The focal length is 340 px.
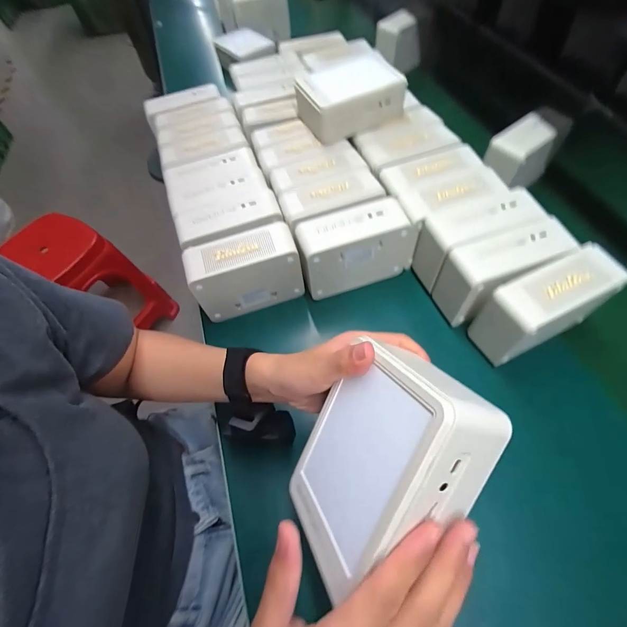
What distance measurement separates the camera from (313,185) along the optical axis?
18.51 inches

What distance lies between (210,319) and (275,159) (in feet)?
0.827

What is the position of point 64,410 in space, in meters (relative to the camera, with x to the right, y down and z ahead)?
(-0.162, 0.063, 0.224)

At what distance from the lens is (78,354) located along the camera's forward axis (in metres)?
0.267

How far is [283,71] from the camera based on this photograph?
64.0 cm

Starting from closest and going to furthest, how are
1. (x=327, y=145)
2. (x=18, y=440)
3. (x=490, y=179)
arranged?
1. (x=18, y=440)
2. (x=490, y=179)
3. (x=327, y=145)

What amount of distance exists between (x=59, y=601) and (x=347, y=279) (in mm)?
399

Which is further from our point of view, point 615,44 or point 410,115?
point 615,44

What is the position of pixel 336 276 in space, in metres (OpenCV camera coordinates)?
(0.031, -0.049, 0.461)

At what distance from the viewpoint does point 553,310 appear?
0.342 meters

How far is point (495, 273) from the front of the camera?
37.8cm

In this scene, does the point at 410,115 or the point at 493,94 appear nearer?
the point at 410,115

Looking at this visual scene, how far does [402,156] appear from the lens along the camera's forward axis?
48.4 centimetres

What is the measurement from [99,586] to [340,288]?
38.1cm

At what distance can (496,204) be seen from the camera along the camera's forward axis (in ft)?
1.379

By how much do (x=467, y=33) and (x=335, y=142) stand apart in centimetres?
77.0

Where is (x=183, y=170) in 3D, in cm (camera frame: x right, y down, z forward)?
(-19.2, -21.2, 50.9)

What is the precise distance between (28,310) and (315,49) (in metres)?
0.713

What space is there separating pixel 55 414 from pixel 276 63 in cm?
71.7

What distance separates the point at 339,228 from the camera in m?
0.424

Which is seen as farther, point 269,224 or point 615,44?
point 615,44

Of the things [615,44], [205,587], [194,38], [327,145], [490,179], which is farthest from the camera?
[194,38]

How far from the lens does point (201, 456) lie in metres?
0.450
